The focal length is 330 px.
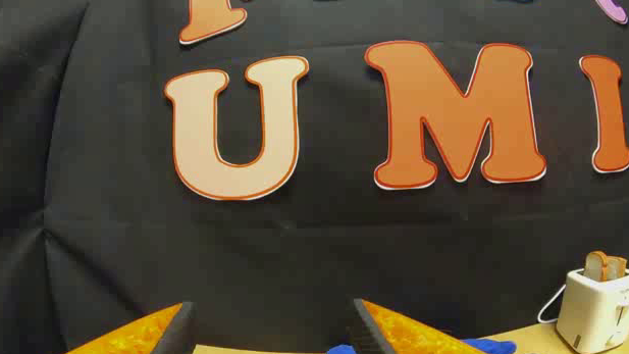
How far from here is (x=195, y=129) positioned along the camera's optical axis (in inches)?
25.85

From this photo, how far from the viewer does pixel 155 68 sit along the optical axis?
703mm

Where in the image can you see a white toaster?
(598, 309)

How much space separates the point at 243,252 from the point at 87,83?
24.49 inches

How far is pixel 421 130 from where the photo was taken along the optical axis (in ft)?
1.96

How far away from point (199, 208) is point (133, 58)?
1.544 ft

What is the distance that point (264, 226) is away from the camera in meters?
0.63

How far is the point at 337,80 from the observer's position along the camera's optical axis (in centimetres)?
63.2

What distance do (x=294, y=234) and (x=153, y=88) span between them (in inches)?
20.12

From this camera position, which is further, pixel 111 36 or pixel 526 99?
pixel 111 36

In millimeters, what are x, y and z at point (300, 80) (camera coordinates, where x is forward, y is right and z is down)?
(647, -25, -227)

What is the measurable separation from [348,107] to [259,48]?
256 millimetres

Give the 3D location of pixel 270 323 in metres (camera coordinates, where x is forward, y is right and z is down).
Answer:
(0.631, -0.083, 0.358)

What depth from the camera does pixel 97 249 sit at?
611 millimetres

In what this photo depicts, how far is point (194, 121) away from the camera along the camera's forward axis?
658 mm

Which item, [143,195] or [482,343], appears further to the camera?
[143,195]

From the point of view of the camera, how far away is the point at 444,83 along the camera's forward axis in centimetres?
58.9
